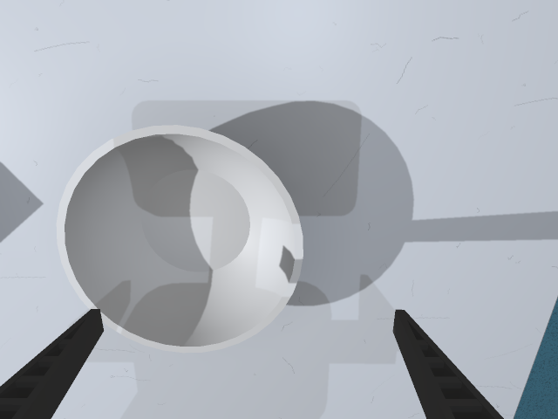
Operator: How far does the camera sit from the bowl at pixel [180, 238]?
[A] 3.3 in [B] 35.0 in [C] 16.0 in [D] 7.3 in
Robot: D
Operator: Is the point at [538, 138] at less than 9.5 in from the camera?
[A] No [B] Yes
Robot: B
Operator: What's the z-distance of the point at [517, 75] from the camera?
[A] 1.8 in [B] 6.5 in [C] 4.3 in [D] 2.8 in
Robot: B
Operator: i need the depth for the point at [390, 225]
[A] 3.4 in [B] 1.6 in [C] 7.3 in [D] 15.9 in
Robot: C
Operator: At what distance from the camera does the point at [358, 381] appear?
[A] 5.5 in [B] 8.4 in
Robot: B
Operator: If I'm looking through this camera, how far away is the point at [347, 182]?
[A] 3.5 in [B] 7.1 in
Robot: B
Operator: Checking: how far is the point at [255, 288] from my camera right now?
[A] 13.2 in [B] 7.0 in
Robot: B
